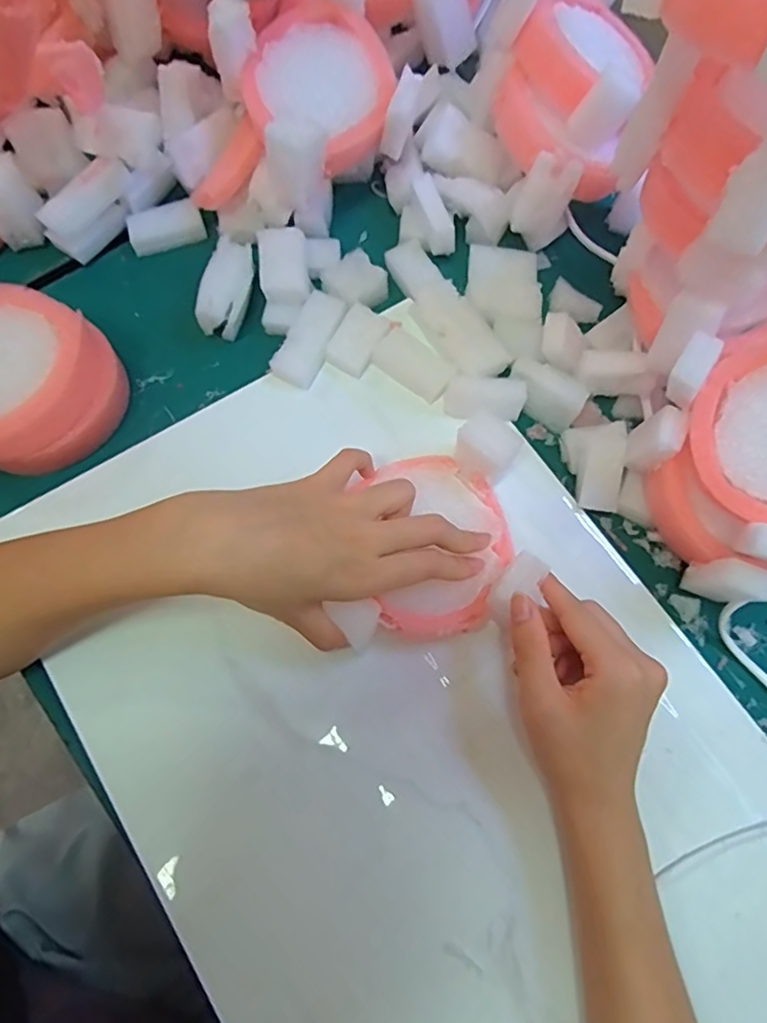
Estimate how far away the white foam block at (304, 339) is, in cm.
38.1
